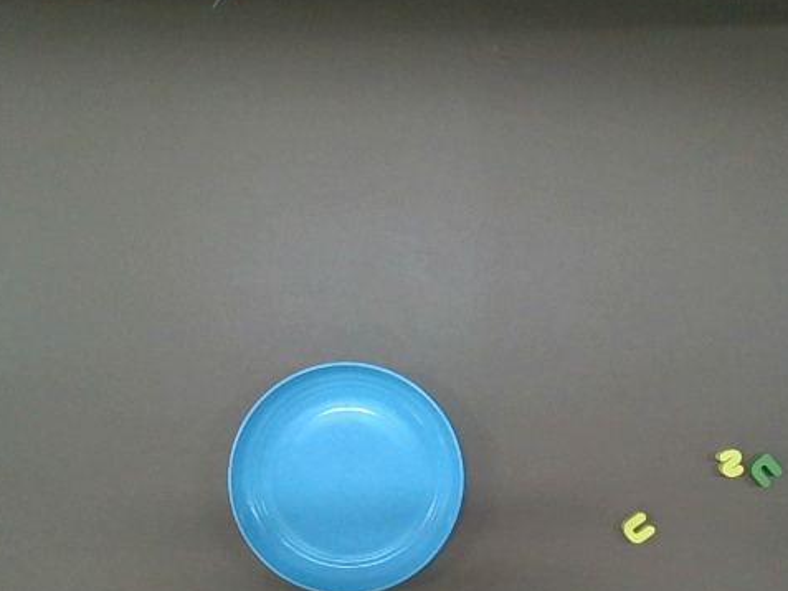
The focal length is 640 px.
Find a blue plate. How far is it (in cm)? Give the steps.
Location: (347, 461)
Opposite edges: (230, 479), (463, 479)
Size in the image = 463 − 230 = 233 px
Real size ≈ 19.6 cm
Distance from the camera = focal length × real size ÷ size in the image = 640 × 19.6 ÷ 233 = 53.8 cm
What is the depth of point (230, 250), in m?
0.553
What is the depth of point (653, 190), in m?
0.562
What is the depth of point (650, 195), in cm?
56.2
